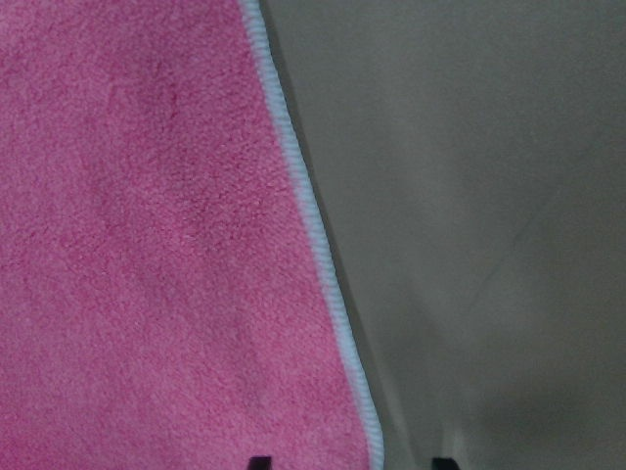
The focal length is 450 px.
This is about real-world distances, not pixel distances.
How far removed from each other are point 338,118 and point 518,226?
65 mm

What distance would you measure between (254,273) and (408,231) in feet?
0.189

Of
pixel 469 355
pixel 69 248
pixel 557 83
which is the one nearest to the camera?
pixel 557 83

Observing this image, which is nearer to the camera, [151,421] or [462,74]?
[462,74]

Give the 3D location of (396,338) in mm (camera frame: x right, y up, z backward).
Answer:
(29, -36, -154)

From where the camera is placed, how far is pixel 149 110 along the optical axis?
0.167m

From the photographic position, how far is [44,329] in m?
0.207

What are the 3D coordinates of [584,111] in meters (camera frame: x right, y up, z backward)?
(0.075, 0.034, -0.124)

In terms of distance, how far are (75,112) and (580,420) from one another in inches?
8.25

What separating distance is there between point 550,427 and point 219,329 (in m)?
0.118

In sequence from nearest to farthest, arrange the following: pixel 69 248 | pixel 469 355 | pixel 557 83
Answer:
1. pixel 557 83
2. pixel 469 355
3. pixel 69 248

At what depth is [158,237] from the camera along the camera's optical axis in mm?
176

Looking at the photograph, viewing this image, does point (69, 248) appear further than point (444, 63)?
Yes

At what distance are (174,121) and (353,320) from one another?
96mm

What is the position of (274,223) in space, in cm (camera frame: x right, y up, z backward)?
(-1.4, 0.3, -15.9)

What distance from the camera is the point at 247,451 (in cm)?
18.2

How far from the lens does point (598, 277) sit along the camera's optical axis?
0.429 feet

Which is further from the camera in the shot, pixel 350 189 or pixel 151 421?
pixel 151 421

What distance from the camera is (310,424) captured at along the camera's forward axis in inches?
6.67

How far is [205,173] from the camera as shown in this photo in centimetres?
16.4

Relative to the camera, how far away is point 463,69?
132 mm

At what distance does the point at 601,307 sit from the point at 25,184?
221mm

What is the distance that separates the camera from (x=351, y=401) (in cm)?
16.2
